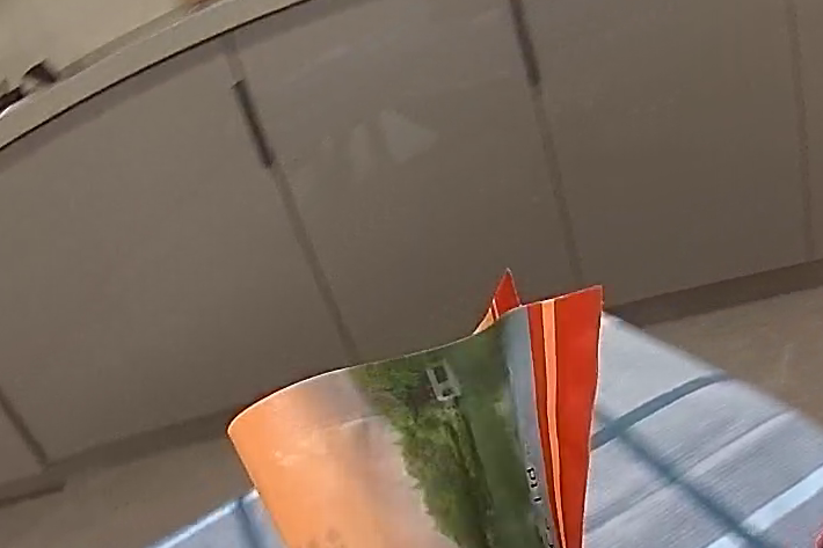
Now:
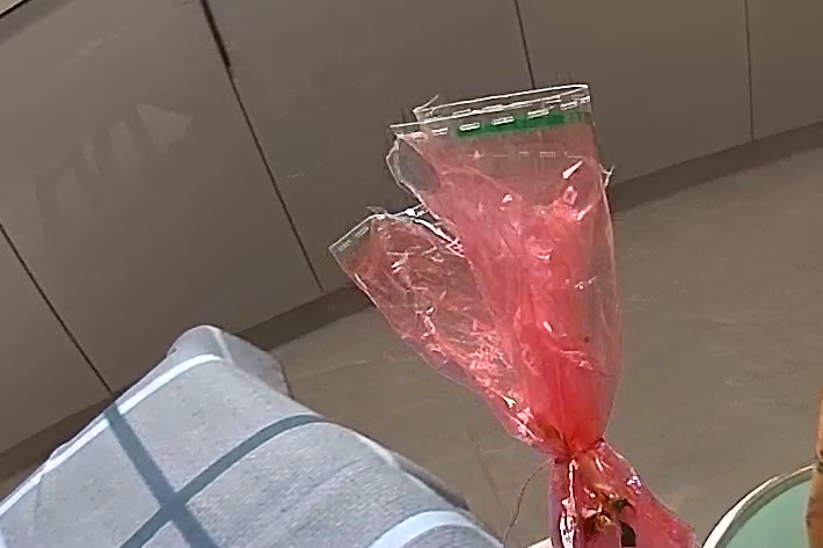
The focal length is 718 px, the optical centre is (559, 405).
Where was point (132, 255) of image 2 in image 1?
[410, 244]
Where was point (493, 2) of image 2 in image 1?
[775, 67]
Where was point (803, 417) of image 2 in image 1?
out of view
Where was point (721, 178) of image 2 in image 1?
out of view
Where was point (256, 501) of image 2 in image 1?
[697, 431]
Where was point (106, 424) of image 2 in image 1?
hidden
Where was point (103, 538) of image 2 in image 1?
hidden
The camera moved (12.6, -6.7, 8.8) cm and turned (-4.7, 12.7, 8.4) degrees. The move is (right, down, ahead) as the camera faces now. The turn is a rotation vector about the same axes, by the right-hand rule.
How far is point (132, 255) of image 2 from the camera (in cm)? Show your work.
In image 1: (410, 244)
Lens distortion: too large to triangulate
Estimated depth ≈ 94.5 cm
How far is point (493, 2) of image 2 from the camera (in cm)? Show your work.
In image 1: (775, 67)
Lens distortion: too large to triangulate
Estimated depth ≈ 92.3 cm
